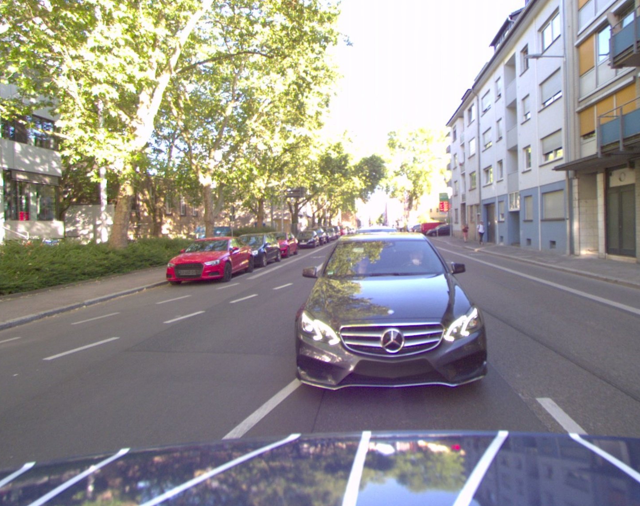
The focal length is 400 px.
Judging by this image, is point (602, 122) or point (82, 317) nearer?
point (82, 317)

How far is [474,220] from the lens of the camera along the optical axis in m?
33.9

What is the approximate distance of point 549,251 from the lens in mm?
18666

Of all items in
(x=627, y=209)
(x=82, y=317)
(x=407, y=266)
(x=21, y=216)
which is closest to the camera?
(x=407, y=266)

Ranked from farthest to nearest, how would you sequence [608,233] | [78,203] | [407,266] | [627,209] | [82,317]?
[78,203]
[608,233]
[627,209]
[82,317]
[407,266]

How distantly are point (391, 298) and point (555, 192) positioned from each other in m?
17.7

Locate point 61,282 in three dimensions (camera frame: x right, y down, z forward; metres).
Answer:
(-7.02, 0.78, 12.26)

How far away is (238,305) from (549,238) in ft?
53.0

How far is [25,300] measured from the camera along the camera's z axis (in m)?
11.1

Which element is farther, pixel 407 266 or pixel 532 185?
pixel 532 185

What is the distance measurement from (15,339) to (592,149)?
1827cm

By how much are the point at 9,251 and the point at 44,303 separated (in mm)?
3767

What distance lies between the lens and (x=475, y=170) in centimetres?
3244

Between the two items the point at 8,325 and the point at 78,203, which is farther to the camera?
the point at 78,203

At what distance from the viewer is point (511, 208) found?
961 inches

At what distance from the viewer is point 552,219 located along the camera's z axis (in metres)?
18.4

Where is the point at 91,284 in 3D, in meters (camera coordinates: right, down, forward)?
(-6.81, 0.93, 13.35)

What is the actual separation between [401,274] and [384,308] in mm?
1882

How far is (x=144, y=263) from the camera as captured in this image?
53.6 ft

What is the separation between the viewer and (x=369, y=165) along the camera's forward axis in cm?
4871

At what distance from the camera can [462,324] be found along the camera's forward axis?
3587mm

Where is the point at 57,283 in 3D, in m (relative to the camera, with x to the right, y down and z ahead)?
(-7.06, 0.78, 12.13)

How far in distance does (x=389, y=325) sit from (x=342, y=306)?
2.40 feet
